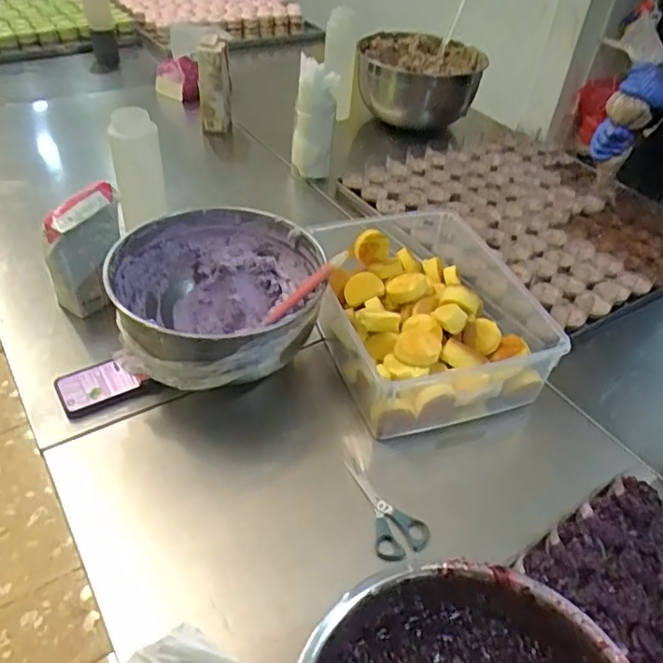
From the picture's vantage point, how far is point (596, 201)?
125.0cm

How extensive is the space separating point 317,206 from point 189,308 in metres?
0.52

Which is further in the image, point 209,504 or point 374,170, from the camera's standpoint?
point 374,170

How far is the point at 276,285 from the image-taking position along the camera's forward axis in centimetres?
88.9

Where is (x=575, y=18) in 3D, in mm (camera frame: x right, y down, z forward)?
(941, -1208, 2275)

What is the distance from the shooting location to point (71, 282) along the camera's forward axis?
902 millimetres

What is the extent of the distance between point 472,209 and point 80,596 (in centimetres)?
120.0

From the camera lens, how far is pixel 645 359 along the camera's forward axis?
978 millimetres

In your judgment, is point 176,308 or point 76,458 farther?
point 176,308

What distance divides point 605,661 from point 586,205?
982 mm

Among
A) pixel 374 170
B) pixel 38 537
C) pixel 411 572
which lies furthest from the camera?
pixel 38 537

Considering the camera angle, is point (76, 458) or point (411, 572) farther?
point (76, 458)

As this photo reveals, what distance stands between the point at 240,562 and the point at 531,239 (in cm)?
79.2

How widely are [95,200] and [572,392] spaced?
74.7 cm

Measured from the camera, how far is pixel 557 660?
0.49 metres

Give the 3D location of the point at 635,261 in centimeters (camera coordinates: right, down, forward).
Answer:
(55.3, -12.7, 107.3)

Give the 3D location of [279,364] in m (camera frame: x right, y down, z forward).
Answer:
(-0.070, 0.045, 0.795)

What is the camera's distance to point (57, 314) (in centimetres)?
95.0

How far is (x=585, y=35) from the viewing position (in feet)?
7.64

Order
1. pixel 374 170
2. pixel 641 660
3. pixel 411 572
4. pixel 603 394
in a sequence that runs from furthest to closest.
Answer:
pixel 374 170 → pixel 603 394 → pixel 641 660 → pixel 411 572

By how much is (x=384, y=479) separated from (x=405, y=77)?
1003 mm

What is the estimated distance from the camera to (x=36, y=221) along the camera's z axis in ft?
3.48

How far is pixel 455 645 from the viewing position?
49.6 cm
